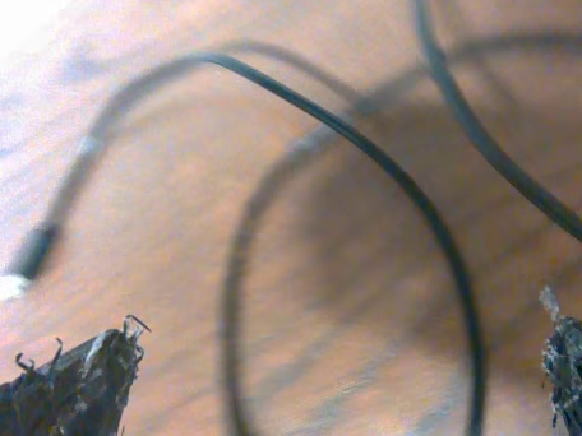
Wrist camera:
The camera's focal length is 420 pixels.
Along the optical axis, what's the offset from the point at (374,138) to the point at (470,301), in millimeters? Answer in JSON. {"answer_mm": -32}
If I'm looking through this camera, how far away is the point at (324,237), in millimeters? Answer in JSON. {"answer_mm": 167}
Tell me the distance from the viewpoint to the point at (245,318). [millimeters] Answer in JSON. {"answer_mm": 177}
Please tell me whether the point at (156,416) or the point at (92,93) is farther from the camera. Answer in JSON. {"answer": "point at (92,93)"}
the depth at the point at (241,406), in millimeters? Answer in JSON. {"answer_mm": 168}
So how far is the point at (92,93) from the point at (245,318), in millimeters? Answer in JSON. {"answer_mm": 184}
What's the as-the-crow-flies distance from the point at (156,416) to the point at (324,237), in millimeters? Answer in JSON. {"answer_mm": 109}
